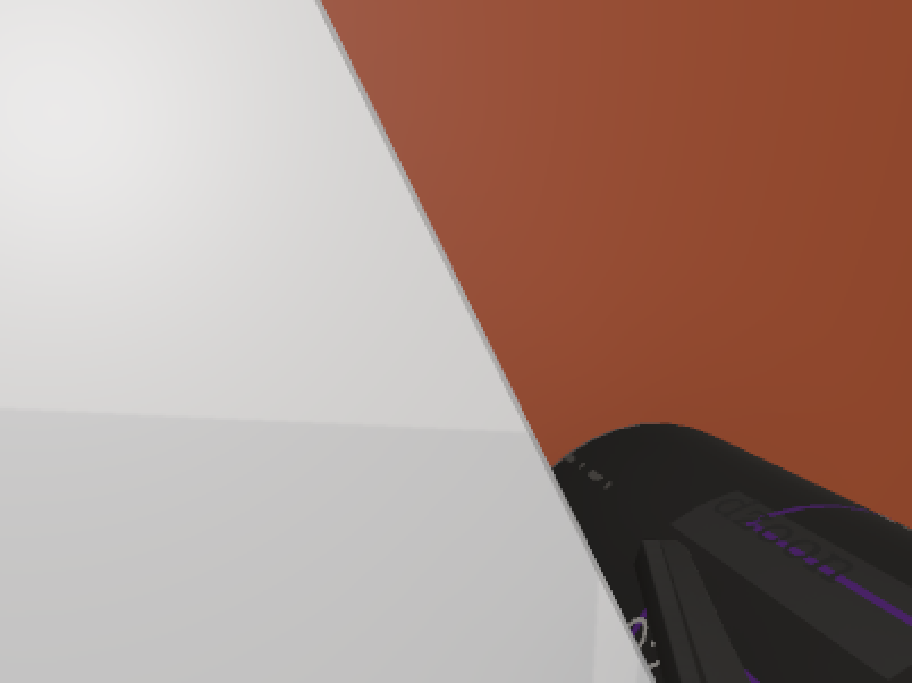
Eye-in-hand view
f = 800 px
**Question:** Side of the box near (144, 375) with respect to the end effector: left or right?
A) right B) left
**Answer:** B

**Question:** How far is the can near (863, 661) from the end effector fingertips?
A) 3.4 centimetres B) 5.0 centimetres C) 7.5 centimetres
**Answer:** C

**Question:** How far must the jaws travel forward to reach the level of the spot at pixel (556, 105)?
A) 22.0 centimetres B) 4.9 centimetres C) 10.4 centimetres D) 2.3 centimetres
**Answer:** C

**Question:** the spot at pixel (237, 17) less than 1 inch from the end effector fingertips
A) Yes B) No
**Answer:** B

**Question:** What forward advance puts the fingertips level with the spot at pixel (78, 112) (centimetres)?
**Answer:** 0.9 centimetres

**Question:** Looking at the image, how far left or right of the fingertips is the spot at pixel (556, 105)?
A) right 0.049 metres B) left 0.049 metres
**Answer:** A

